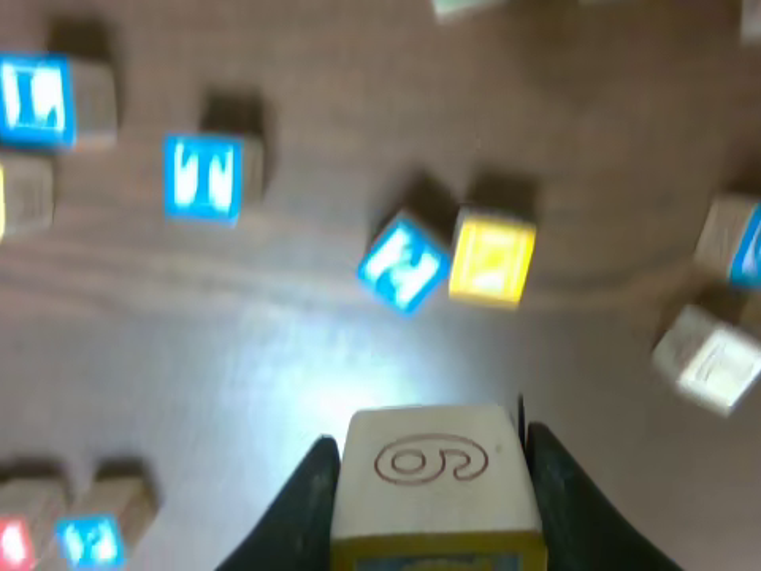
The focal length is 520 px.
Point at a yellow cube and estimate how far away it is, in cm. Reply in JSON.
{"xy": [493, 238], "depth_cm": 20.7}
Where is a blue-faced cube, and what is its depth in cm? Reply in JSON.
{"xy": [406, 264], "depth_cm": 21.1}
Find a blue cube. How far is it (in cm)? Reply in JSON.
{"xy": [92, 546], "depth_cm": 26.1}
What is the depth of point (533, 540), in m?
0.068
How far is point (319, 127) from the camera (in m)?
0.224
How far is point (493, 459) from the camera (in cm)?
8.1
